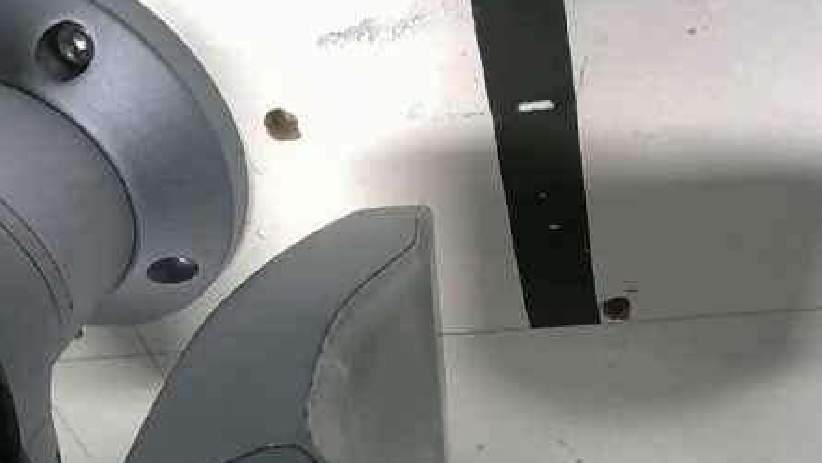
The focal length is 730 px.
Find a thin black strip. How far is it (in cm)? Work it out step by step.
Location: (523, 75)
Opposite edges: (485, 82), (572, 72)
Apparent span = sqrt((572 - 485)^2 + (82 - 72)^2) = 88 px
Actual span: about 2.0 cm
Distance = focal length * actual span / apparent span = 730 * 2.0 / 88 = 16.6 cm
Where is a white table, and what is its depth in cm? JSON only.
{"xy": [802, 56], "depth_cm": 15.6}
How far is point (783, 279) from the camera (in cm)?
19.1
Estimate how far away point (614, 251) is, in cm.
19.3
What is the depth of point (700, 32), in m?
0.156
